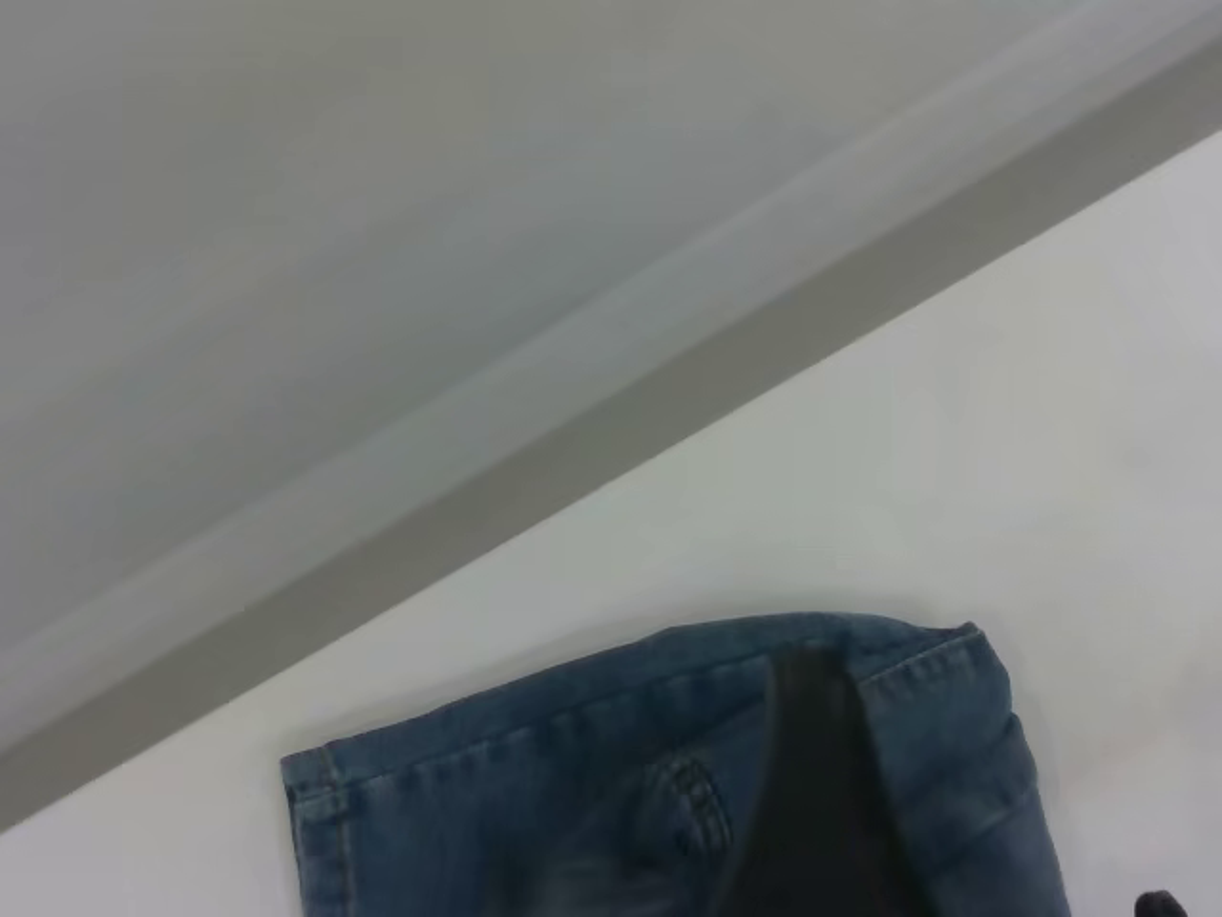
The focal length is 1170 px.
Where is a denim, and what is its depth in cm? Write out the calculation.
Position in the image: (587, 788)
Endpoints: (283, 765), (1033, 765)
Apparent size = 1033 - 283 = 750 px
Physical size ≈ 29.2 cm
Depth = focal length · physical size / apparent size = 1170 · 29.2 / 750 = 45.6 cm
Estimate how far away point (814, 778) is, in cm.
9.7
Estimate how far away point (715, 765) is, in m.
0.45
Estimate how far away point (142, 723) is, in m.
0.49
